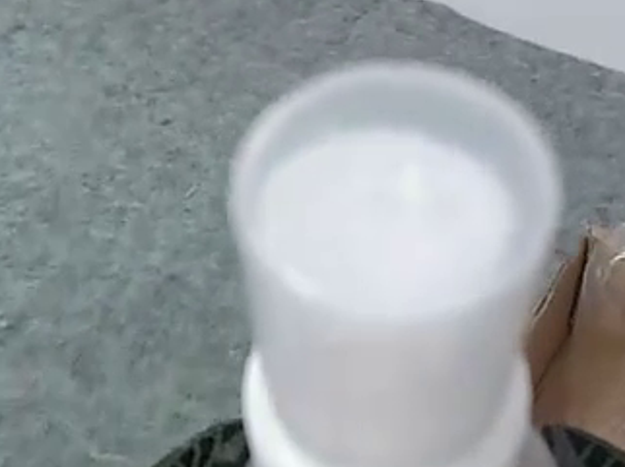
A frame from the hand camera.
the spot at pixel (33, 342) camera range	32.8 cm
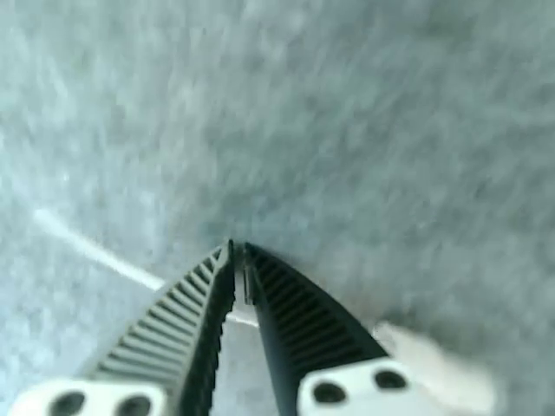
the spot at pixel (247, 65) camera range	10.8 cm
